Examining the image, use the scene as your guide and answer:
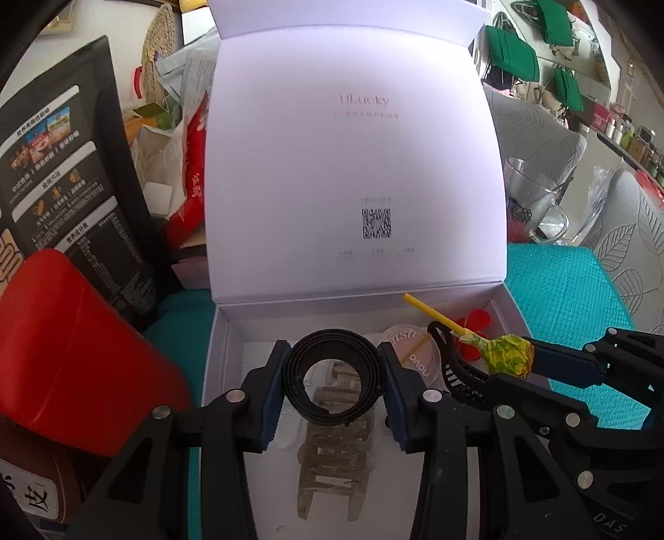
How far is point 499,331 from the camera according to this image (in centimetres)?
17.1

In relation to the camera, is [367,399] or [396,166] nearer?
[367,399]

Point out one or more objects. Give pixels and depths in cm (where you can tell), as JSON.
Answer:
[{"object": "glass mug", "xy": [535, 200]}, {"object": "open white gift box", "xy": [233, 316], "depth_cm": 16.6}, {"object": "black coiled ring", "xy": [332, 374]}, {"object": "yellow-wrapped lollipop", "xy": [508, 355], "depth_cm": 9.3}, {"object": "black food pouch", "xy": [75, 195]}, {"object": "red case", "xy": [79, 353]}]

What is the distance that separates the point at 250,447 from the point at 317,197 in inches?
5.26

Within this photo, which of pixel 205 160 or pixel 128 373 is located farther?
pixel 205 160

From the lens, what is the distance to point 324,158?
145mm

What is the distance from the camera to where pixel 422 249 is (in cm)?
15.9

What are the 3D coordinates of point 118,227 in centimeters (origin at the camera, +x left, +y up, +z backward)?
(16.1, 4.0, -14.1)

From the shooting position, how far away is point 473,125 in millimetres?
145

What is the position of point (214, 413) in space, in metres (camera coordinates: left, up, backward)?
(0.036, -0.041, -0.065)

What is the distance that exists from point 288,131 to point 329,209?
59 mm

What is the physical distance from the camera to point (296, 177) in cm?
14.6

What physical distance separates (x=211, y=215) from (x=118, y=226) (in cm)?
8.5

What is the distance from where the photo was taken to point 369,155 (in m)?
0.15

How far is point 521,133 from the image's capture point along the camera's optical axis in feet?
1.55

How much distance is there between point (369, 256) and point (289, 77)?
0.14 meters

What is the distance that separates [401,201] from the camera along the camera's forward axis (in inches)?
5.99

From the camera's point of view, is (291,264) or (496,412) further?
(291,264)
